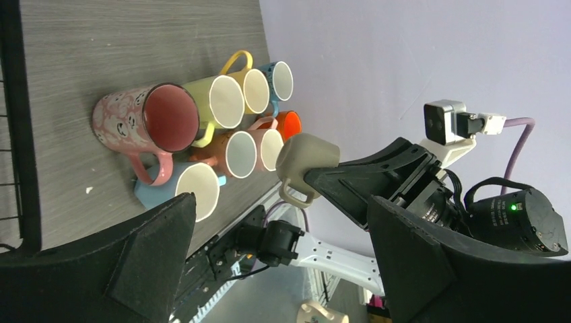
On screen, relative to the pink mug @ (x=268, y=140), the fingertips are lower.
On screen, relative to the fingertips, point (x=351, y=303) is lower.
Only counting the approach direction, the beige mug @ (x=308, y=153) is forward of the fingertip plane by 5 inches.
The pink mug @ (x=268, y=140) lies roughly 17 inches from the fingertips.
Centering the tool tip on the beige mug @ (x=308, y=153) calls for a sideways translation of 1 inch right.
